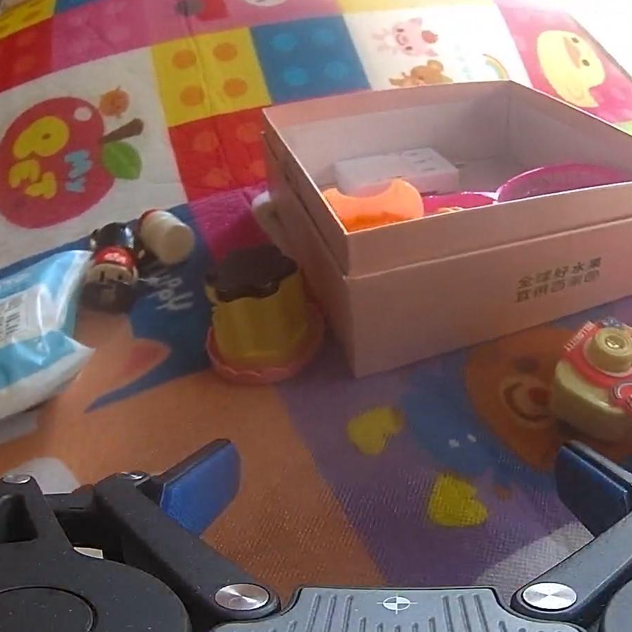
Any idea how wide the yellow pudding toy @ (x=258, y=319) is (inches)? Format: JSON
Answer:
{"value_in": 1.9}
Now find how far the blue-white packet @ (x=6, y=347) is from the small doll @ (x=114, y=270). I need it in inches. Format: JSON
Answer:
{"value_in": 3.5}
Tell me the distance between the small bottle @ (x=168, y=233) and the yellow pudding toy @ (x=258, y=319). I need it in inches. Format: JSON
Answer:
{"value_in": 4.8}
